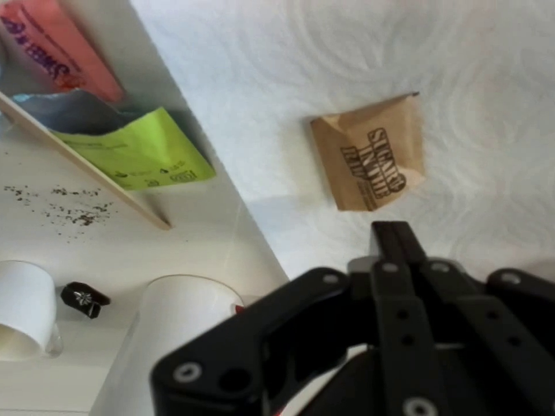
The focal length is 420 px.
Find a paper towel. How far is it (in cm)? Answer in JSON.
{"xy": [536, 73], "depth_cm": 16.5}
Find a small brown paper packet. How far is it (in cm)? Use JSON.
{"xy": [366, 137], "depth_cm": 17.8}
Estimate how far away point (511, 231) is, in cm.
23.7
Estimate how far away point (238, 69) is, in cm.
16.4
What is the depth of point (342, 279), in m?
0.120
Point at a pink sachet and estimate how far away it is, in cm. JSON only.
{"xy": [40, 26], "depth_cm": 15.6}
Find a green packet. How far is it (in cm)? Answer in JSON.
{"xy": [145, 155], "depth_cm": 18.4}
